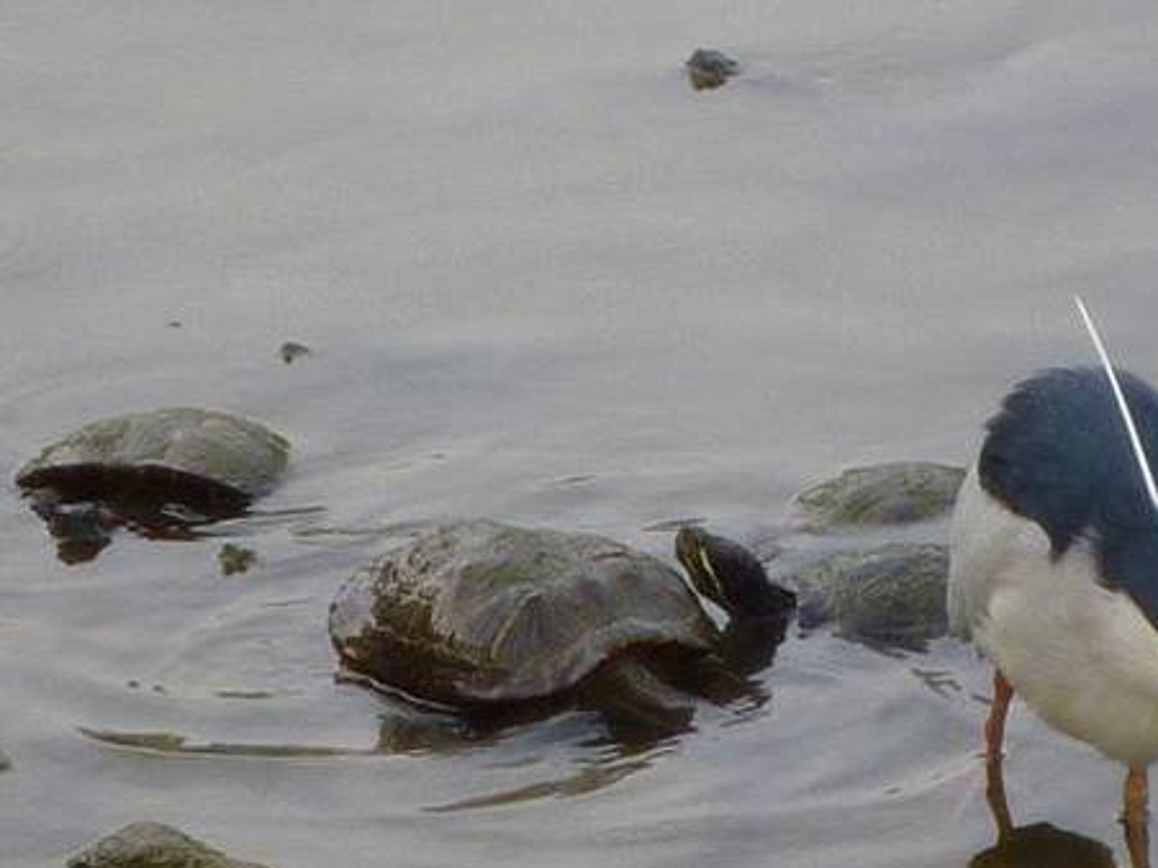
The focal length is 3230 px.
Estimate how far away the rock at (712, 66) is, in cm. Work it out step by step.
Endpoints: (685, 69), (740, 69)
True size ~ 17.5 cm
Size in pixels = 740 - 685 = 55 px
Depth = focal length * true size / size in pixels = 3230 * 17.5 / 55 = 1027.7 cm
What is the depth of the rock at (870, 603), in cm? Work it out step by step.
Endpoints: (796, 596), (946, 596)
True size ~ 34.8 cm
Size in pixels = 946 - 796 = 150 px
Depth = focal length * true size / size in pixels = 3230 * 34.8 / 150 = 749.4 cm
